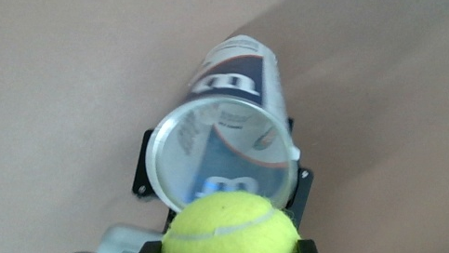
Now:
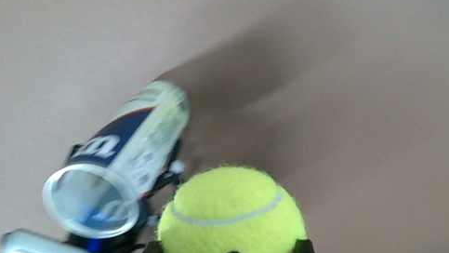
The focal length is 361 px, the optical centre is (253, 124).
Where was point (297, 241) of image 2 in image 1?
on the gripper
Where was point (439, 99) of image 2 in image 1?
out of view
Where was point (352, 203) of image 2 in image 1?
out of view
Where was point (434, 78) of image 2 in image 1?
out of view
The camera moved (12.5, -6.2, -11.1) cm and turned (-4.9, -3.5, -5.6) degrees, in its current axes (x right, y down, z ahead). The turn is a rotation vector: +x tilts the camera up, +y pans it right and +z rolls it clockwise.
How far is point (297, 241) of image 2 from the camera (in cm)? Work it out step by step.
In image 1: it moves with the camera, so can't triangulate
Depth by eye ≈ 15.2 cm
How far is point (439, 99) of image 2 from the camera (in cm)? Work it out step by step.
In image 1: out of view, so can't triangulate
Depth by eye ≈ 43.0 cm
